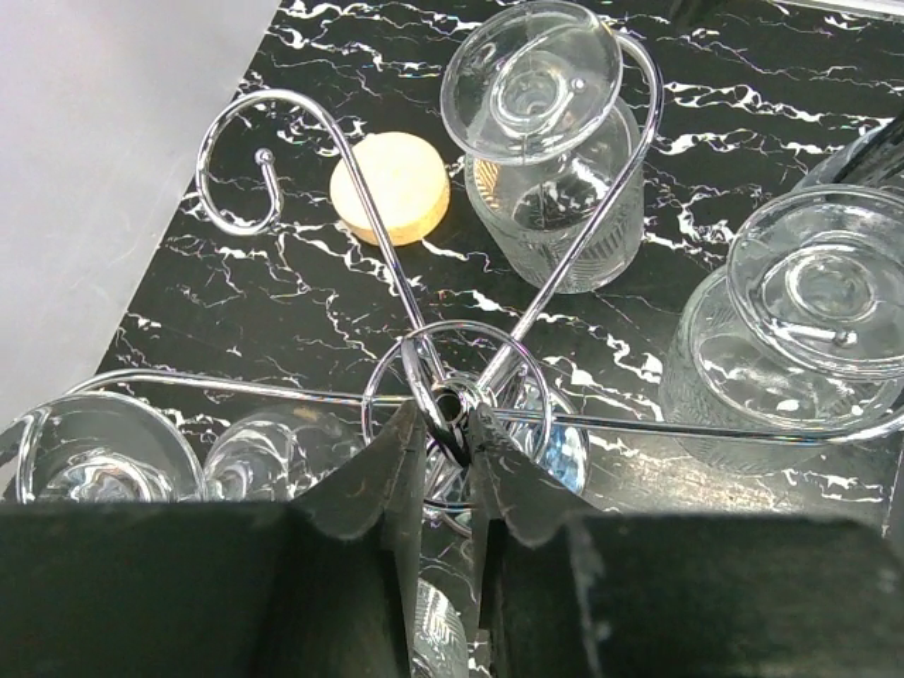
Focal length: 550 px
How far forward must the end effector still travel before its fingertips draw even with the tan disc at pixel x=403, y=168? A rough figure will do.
37 centimetres
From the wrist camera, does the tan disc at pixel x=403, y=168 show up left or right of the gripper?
left
